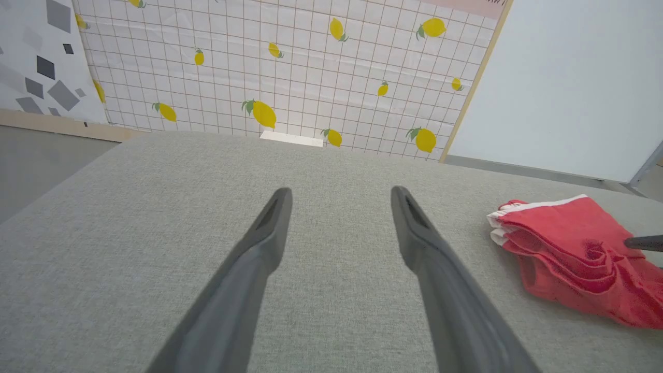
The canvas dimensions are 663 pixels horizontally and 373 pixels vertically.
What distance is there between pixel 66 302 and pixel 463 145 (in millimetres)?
1238

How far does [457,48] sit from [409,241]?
865 mm

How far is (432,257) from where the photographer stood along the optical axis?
0.249 feet

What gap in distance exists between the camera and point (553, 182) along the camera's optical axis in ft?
1.449

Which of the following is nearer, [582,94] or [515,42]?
[515,42]

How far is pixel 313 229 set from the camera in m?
0.249

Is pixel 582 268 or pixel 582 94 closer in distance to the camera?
pixel 582 268

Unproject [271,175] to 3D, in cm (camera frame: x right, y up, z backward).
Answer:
(-7.3, 0.2, -31.7)

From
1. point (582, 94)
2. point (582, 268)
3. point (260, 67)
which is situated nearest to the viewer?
point (582, 268)

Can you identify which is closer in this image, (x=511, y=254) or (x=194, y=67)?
(x=511, y=254)

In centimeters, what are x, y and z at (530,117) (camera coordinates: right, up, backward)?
(83.2, 24.9, -102.7)

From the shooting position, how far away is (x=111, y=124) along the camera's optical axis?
914 mm

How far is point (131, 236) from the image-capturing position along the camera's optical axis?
0.717 ft

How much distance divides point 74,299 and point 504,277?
1.144 feet

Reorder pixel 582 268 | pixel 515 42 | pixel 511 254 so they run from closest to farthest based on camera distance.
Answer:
pixel 582 268 < pixel 511 254 < pixel 515 42

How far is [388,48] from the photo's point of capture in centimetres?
76.0

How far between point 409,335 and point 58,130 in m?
1.380

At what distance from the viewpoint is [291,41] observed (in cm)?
75.2

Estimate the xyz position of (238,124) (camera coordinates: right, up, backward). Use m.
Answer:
(-0.330, 0.190, -0.905)

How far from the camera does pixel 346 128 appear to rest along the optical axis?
0.904m

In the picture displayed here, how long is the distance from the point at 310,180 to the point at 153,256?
0.178m

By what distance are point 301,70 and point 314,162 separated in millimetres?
544

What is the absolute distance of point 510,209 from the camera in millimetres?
271
